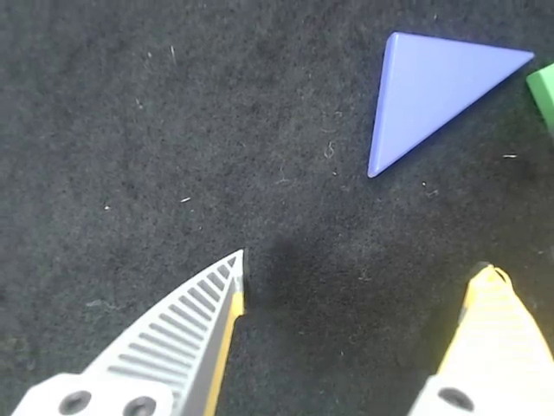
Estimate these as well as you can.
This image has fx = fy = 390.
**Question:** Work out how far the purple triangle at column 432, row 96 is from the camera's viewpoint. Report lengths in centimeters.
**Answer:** approx. 13.0 centimeters

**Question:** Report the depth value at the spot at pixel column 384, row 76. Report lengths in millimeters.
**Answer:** approx. 132 millimeters

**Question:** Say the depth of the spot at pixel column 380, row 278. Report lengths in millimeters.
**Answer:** approx. 140 millimeters

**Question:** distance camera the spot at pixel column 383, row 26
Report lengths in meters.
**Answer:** approx. 0.137 meters

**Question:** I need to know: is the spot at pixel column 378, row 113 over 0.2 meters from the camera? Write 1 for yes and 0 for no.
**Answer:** 0

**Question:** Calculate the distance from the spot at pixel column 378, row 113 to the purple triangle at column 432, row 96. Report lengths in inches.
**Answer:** approx. 0.7 inches

